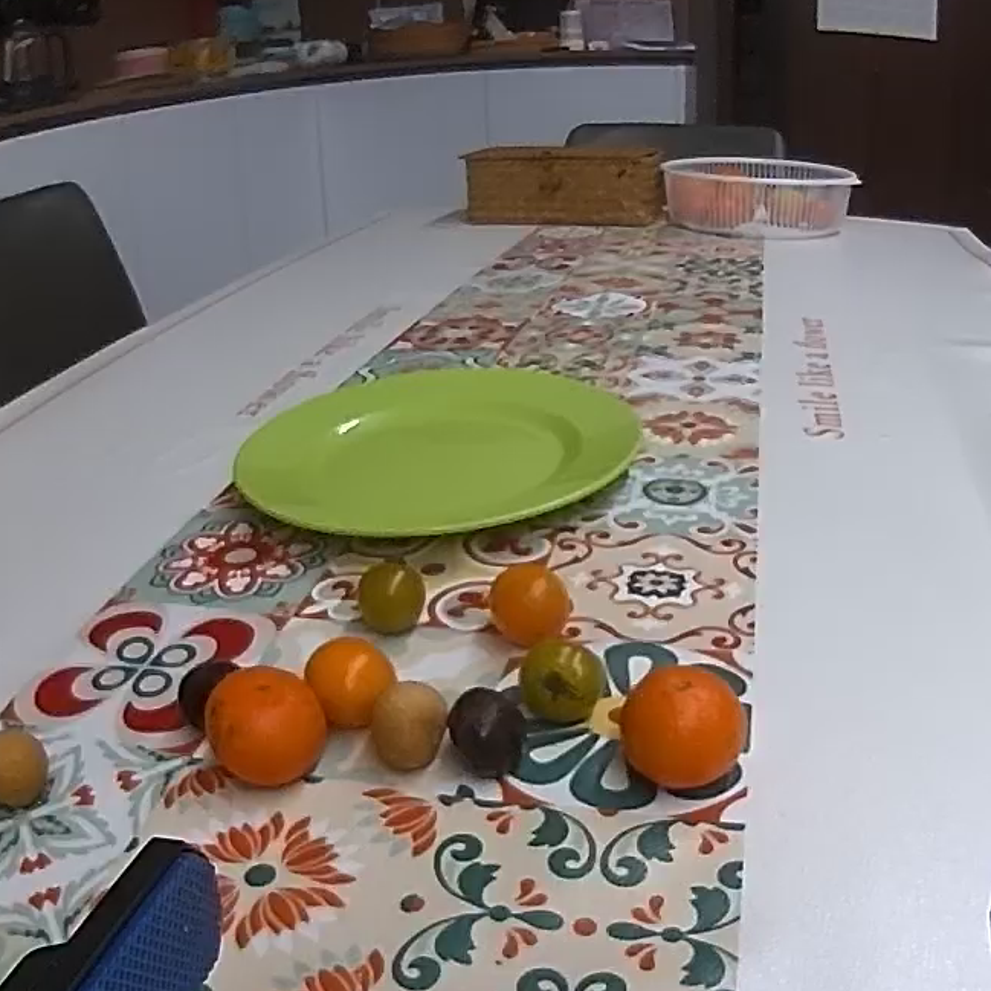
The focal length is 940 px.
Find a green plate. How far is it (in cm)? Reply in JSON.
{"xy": [420, 454], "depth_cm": 51.4}
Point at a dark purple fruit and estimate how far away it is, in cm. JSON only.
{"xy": [487, 723], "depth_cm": 29.4}
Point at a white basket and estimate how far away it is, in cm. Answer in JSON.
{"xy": [716, 191], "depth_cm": 111.2}
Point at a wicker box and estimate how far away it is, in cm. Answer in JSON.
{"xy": [513, 185], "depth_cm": 117.7}
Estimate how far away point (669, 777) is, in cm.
28.7
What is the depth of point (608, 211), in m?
1.169
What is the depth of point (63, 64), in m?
1.478
